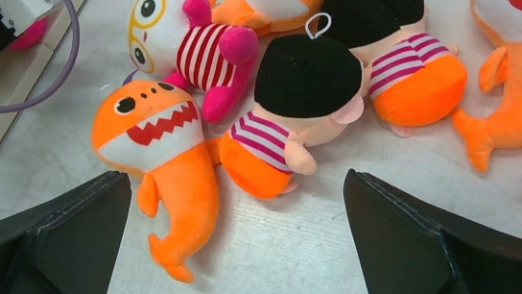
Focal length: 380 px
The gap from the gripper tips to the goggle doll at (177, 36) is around thirty-two centimetres.
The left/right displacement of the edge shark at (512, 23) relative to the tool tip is twenty-five centimetres to the right.
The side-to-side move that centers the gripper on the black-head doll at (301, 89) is six centimetres to the right.
